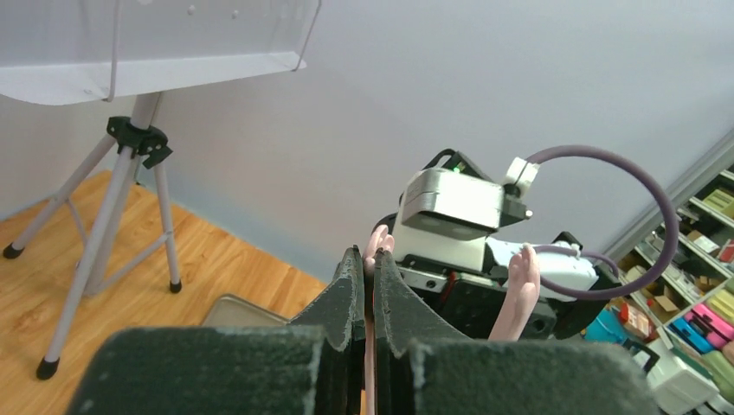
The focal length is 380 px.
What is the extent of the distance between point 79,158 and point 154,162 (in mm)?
396

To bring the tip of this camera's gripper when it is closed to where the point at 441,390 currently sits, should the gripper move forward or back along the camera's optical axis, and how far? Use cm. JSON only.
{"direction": "back", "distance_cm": 11.8}

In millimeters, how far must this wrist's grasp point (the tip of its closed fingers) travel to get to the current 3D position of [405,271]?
69

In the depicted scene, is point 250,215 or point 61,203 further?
point 250,215

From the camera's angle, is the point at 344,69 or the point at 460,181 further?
the point at 344,69

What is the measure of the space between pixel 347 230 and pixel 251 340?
33.27 inches

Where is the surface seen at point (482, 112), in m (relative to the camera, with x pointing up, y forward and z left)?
(0.192, 0.730, -0.213)

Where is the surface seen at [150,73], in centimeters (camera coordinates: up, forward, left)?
(11.8, 31.9, 19.2)

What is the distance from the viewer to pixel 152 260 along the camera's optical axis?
67.7 centimetres

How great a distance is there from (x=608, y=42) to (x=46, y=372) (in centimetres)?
97.4

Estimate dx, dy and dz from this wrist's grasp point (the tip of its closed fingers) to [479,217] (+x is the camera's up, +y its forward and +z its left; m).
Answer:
(0.014, 0.033, -0.053)

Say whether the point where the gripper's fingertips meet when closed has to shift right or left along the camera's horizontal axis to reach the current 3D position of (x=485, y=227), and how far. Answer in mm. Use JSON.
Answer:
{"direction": "right", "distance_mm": 57}

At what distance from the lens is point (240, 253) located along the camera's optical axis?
0.812 metres

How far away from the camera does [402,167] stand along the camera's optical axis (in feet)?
2.608

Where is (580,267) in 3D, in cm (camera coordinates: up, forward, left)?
(-6.8, 44.4, -24.7)

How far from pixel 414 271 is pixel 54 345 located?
0.491 metres

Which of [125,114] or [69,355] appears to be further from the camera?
[125,114]

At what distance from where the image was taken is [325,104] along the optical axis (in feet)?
2.462

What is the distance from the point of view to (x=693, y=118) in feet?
2.284

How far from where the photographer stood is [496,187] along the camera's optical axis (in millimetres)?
187

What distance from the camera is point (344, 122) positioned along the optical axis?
764 millimetres

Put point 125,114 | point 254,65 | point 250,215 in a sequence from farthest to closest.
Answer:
point 250,215 → point 125,114 → point 254,65

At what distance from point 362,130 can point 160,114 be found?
0.433 m

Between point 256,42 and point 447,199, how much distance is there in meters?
0.392

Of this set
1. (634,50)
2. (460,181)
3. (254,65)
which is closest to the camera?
(460,181)

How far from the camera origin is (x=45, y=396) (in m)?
0.449

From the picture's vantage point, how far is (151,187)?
850mm
